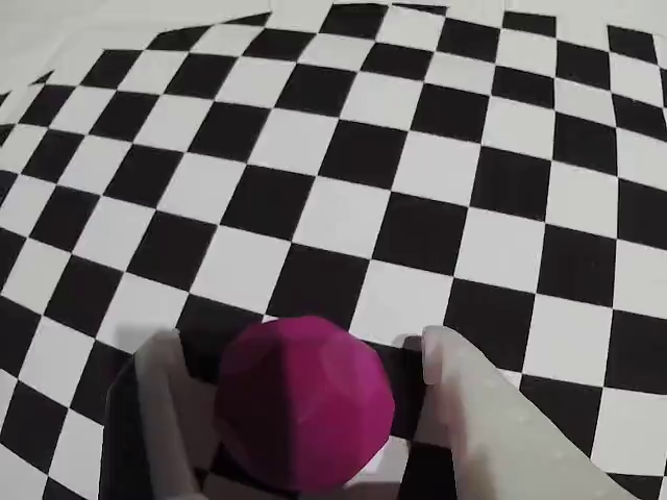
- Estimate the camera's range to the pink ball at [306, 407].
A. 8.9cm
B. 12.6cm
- A
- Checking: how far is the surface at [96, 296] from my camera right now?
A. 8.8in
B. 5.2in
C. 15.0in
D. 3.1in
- B
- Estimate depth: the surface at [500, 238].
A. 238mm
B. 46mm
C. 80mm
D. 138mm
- D
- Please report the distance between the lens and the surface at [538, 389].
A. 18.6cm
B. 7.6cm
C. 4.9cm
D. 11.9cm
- D
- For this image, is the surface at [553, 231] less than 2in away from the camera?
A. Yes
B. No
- B
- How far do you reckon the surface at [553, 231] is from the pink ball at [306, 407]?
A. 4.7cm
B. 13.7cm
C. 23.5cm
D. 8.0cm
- D
